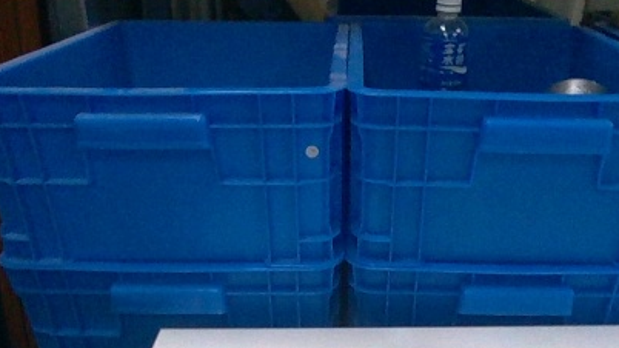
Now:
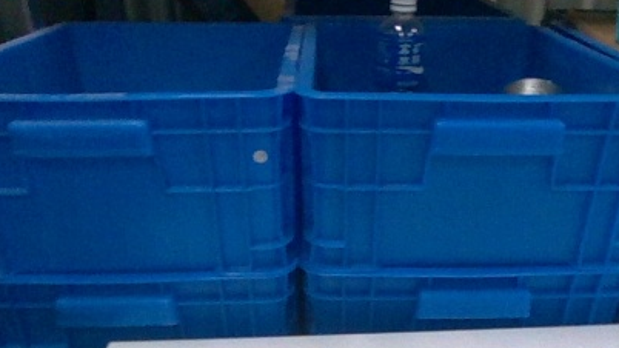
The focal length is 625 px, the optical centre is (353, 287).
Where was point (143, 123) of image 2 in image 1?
[202, 118]
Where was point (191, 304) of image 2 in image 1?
[239, 294]
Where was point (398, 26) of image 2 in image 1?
[442, 27]
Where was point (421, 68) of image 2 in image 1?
[464, 68]
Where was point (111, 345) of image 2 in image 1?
[162, 332]
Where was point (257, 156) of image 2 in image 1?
[309, 151]
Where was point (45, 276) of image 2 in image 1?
[101, 263]
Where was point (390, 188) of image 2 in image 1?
[437, 185]
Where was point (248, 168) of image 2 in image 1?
[300, 162]
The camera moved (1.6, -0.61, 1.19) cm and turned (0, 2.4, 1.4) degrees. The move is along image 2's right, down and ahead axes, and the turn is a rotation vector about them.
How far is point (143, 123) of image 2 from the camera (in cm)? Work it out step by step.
Match in image 1: (202, 118)
Lens distortion: small
Corrected for the turn = (202, 118) rotated by (0, -2.4, -1.4) degrees = (170, 120)
Parallax in x = 170 - 143 = 27 px
Pixels from centre = 170 - 353 = -183 px
Depth = (focal length × move right - pixels from centre × move ahead) / parallax = (625 × 1.6 - (-183) × 1.19) / 27 = (1000 - (-217.77)) / 27 = 1217.77 / 27 = 45.1 cm
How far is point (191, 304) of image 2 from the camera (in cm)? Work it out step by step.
Match in image 1: (239, 294)
Lens distortion: small
Corrected for the turn = (239, 294) rotated by (0, -2.4, -1.4) degrees = (212, 297)
Parallax in x = 212 - 191 = 21 px
Pixels from centre = 212 - 353 = -141 px
Depth = (focal length × move right - pixels from centre × move ahead) / parallax = (625 × 1.6 - (-141) × 1.19) / 21 = (1000 - (-167.79)) / 21 = 1167.79 / 21 = 55.6 cm
